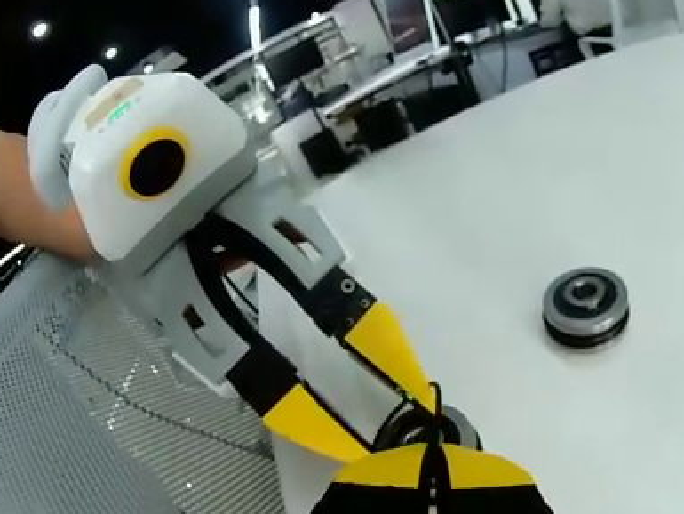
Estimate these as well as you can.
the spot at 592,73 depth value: 19 in.
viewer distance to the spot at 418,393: 5 in.
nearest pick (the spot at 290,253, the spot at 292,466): The spot at 290,253.
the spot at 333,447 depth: 5 in.
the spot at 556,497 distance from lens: 4 in.
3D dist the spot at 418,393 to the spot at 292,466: 4 in.
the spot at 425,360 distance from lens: 8 in.
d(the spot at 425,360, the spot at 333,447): 3 in.
